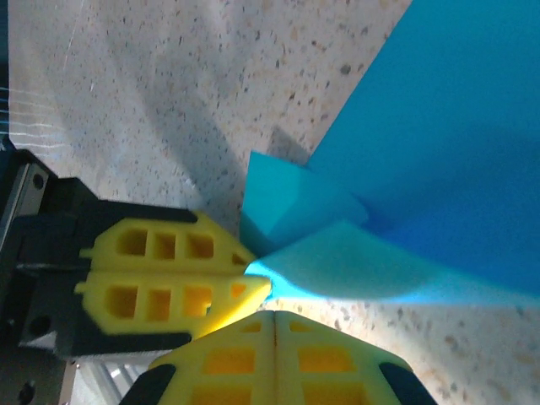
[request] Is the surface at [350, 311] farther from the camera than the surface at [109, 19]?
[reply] no
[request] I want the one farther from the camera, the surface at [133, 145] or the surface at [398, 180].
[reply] the surface at [133, 145]
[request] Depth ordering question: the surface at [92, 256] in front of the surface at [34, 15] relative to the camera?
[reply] yes
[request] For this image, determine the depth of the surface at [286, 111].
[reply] 12.6 cm
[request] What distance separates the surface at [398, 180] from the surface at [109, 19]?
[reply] 23.7 cm
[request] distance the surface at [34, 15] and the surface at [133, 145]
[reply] 28.3 cm
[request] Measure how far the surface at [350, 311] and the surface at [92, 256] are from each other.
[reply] 8.8 cm
